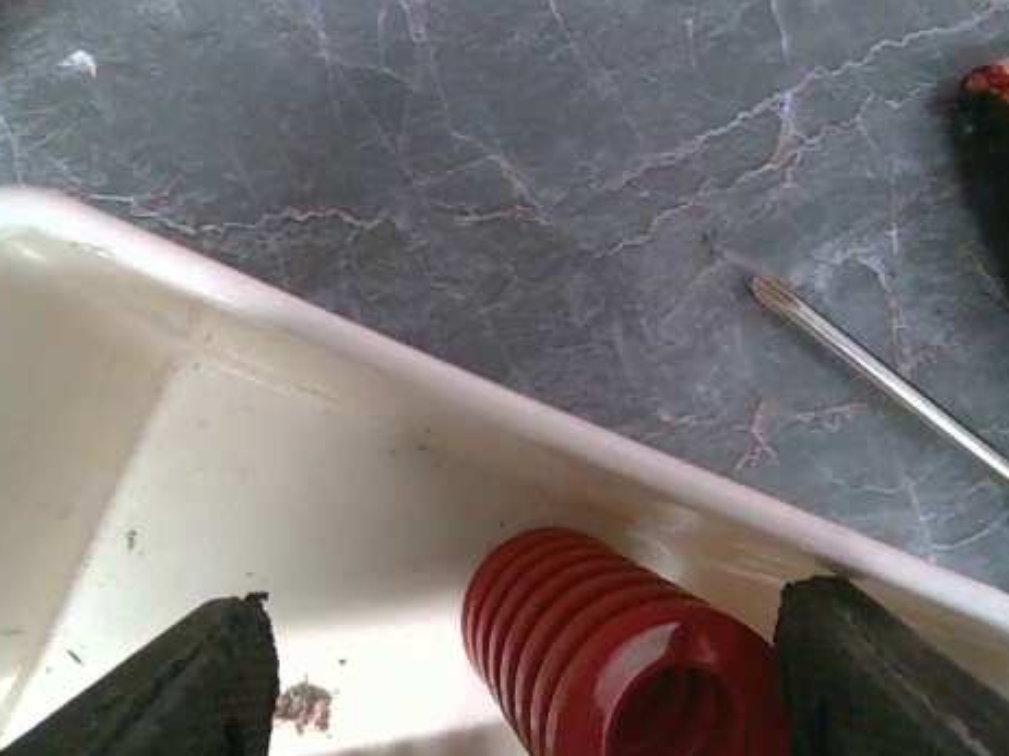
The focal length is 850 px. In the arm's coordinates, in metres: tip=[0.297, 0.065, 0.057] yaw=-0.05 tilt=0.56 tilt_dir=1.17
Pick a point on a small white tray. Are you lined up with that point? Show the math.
Small white tray: at (99, 486)
Where the gripper would land: (455, 567)
Offset right in the picture ≈ -0.053 m
Offset up in the picture ≈ 0.014 m
Picture right, in the arm's axes = (cos(yaw), sin(yaw)) = (cos(-0.05), sin(-0.05)) = (0.999, -0.050)
Picture up, in the arm's axes = (-sin(yaw), cos(yaw)) = (0.050, 0.999)
Move = offset right × picture right + offset up × picture up = -0.053 × (0.999, -0.050) + 0.014 × (0.050, 0.999) = (-0.052, 0.017) m
Target = tip + move = (0.297, 0.065) + (-0.052, 0.017) = (0.245, 0.082) m
Length of the move = √((-0.052)² + 0.017²) = 0.055 m
Lined up (within 0.02 m)? 0.055 ≥ 0.02, so no
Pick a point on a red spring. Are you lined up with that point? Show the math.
Red spring: at (638, 700)
Where the gripper would land: (455, 567)
Offset right in the picture ≈ 0.015 m
Offset up in the picture ≈ -0.008 m
Picture right, in the arm's axes = (cos(yaw), sin(yaw)) = (cos(-0.05), sin(-0.05)) = (0.999, -0.050)
Picture up, in the arm's axes = (-sin(yaw), cos(yaw)) = (0.050, 0.999)
Move = offset right × picture right + offset up × picture up = 0.015 × (0.999, -0.050) + (-0.008) × (0.050, 0.999) = (0.015, -0.009) m
Target = tip + move = (0.297, 0.065) + (0.015, -0.009) = (0.312, 0.056) m
Length of the move = √(0.015² + (-0.009)²) = 0.017 m
Lined up (within 0.02 m)? 0.017 < 0.02, so yes
